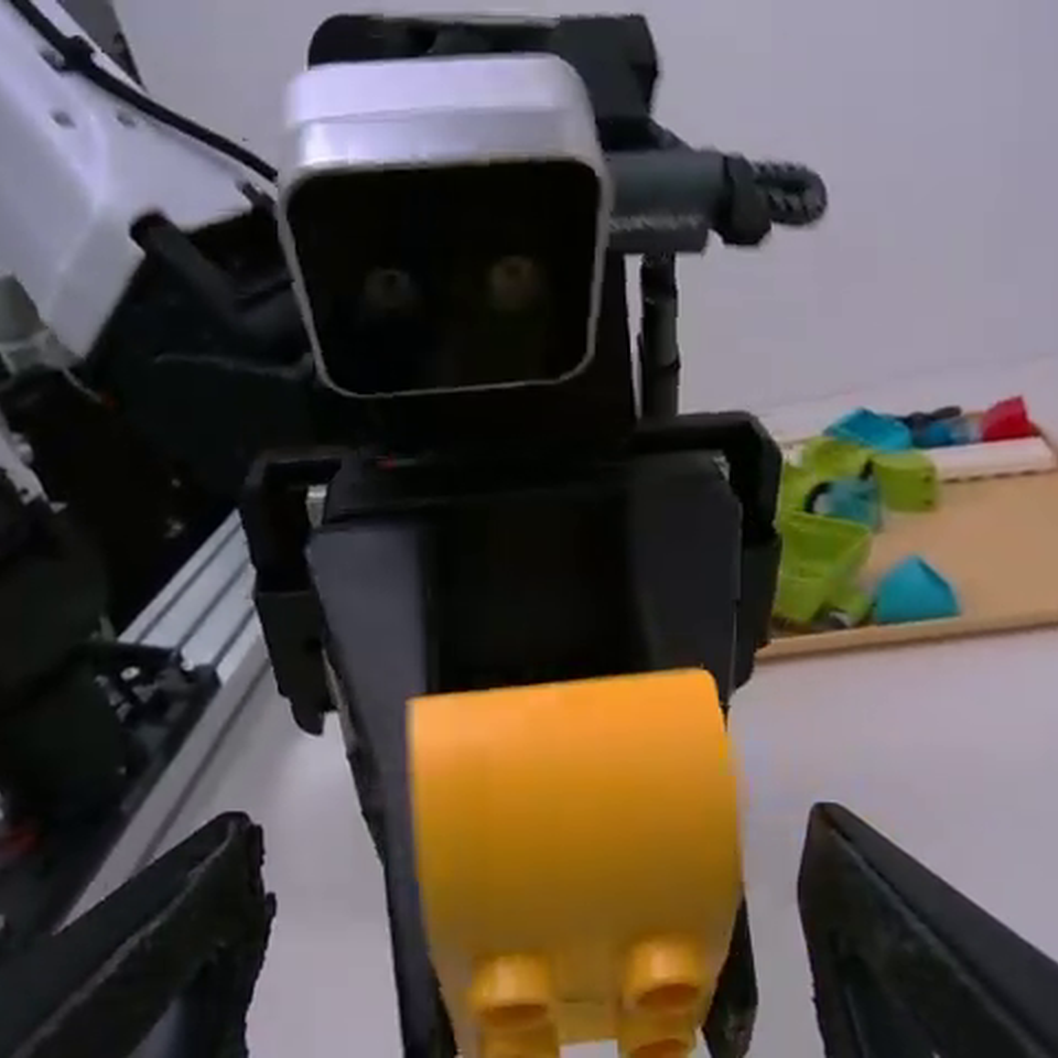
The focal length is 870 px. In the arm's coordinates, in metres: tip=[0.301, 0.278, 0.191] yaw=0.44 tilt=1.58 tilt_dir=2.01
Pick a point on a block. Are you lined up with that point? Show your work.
Block: at (574, 827)
Going straight down, the gripper lands at: (533, 856)
Gap right in the picture ~ 0.006 m
Gap up in the picture ~ -0.007 m (measured in the arm's xy plane; from this camera angle, the point appears above the landing spot)
Picture right, in the arm's axes = (cos(yaw), sin(yaw)) = (cos(0.44), sin(0.44)) = (0.905, 0.426)
Picture up, in the arm's axes = (-sin(yaw), cos(yaw)) = (-0.426, 0.905)
Move = gap right * picture right + gap up * picture up = 0.006 * (0.905, 0.426) + (-0.007) * (-0.426, 0.905) = (0.008, -0.004) m
New position = tip + move = (0.301, 0.278) + (0.008, -0.004) = (0.309, 0.274) m
Distance to move = sqrt(0.008**2 + (-0.004)**2) = 0.009 m
Lined up (within 0.02 m)? 0.009 < 0.02, so yes
